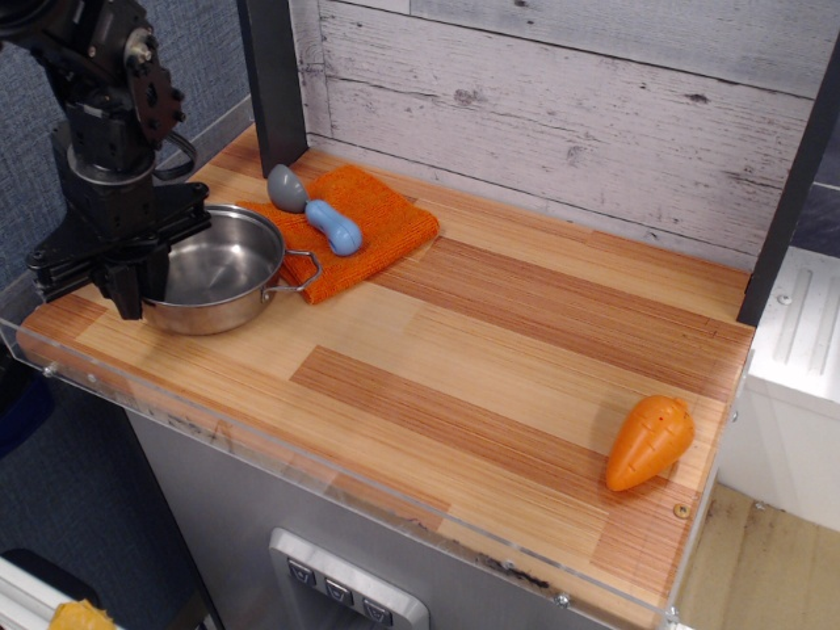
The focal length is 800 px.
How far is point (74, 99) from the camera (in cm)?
35.8
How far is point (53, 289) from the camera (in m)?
0.410
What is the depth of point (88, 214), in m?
0.412
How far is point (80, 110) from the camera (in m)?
0.360
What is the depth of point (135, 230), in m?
0.418
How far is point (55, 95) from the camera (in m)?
0.363
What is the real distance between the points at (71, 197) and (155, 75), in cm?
9.8
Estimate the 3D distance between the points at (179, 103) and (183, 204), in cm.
6.4
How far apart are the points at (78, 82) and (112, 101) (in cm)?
2.9
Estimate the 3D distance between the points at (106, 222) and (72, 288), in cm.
4.5
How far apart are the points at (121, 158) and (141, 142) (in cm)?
1.3
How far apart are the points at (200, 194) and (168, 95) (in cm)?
7.7
